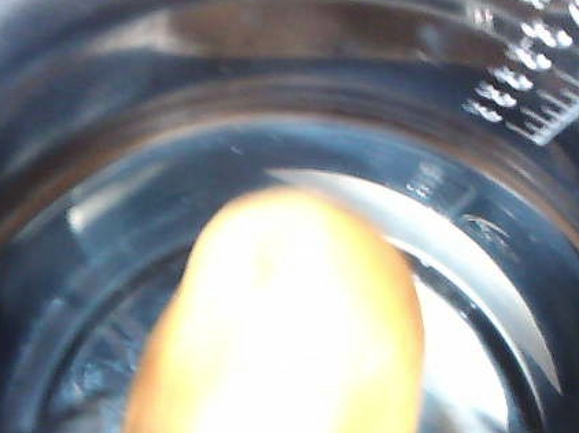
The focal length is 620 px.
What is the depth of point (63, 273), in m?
0.159
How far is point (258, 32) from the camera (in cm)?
11.5
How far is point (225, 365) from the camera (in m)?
0.117
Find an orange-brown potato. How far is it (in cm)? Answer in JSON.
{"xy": [273, 396], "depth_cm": 11.3}
